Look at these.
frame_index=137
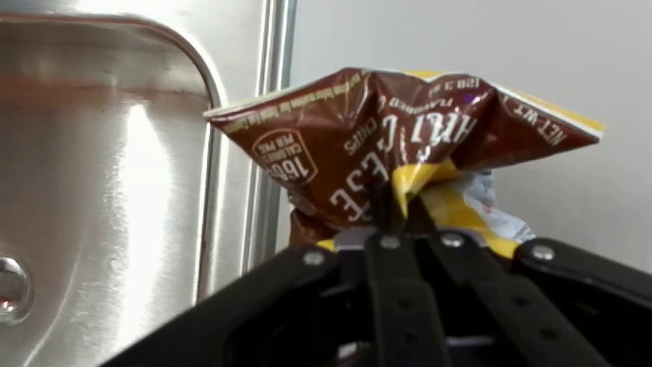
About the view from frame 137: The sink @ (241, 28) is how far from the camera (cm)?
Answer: 24.2
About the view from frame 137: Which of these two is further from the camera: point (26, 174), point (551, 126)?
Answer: point (26, 174)
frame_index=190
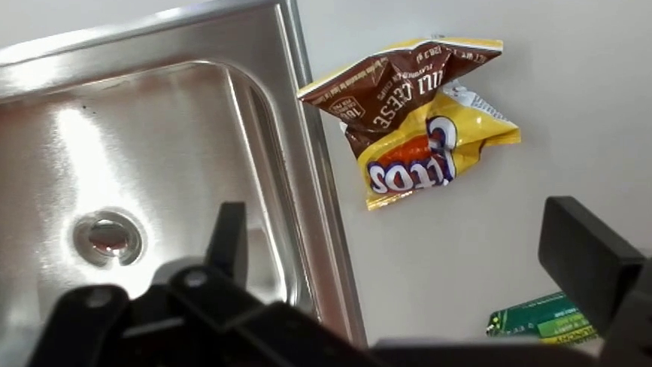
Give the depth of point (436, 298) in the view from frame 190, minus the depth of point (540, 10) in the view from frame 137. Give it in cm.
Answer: 21.8
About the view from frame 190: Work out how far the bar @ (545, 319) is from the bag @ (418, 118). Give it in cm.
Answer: 22.7
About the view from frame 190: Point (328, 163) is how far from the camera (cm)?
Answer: 39.2
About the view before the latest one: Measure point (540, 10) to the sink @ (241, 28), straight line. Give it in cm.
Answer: 12.8
